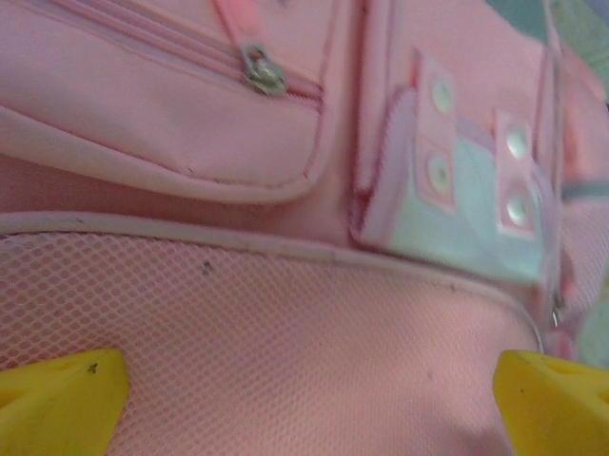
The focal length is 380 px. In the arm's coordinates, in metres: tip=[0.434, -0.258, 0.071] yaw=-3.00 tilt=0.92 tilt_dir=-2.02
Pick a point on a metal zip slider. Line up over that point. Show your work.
Metal zip slider: pixel (263, 75)
Where the gripper would land: (282, 340)
Gap right in the picture ≈ -0.015 m
Gap up in the picture ≈ 0.073 m
Picture right, in the arm's axes = (cos(yaw), sin(yaw)) = (cos(-3.00), sin(-3.00)) = (-0.990, -0.141)
Picture up, in the arm's axes = (-sin(yaw), cos(yaw)) = (0.141, -0.990)
Move = gap right × picture right + gap up × picture up = -0.015 × (-0.990, -0.141) + 0.073 × (0.141, -0.990) = (0.025, -0.070) m
Target = tip + move = (0.434, -0.258) + (0.025, -0.070) = (0.459, -0.328) m
Length of the move = √(0.025² + (-0.070)²) = 0.074 m
Lined up to begin with (within 0.02 m)? 0.074 ≥ 0.02, so no
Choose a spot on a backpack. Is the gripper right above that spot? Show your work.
Backpack: pixel (311, 206)
Where the gripper would land: (282, 340)
Gap right in the picture ≈ 0.008 m
Gap up in the picture ≈ 0.040 m
Picture right, in the arm's axes = (cos(yaw), sin(yaw)) = (cos(-3.00), sin(-3.00)) = (-0.990, -0.141)
Picture up, in the arm's axes = (-sin(yaw), cos(yaw)) = (0.141, -0.990)
Move = gap right × picture right + gap up × picture up = 0.008 × (-0.990, -0.141) + 0.040 × (0.141, -0.990) = (-0.002, -0.041) m
Target = tip + move = (0.434, -0.258) + (-0.002, -0.041) = (0.432, -0.299) m
Length of the move = √((-0.002)² + (-0.041)²) = 0.041 m
Lined up (within 0.02 m)? 0.041 ≥ 0.02, so no
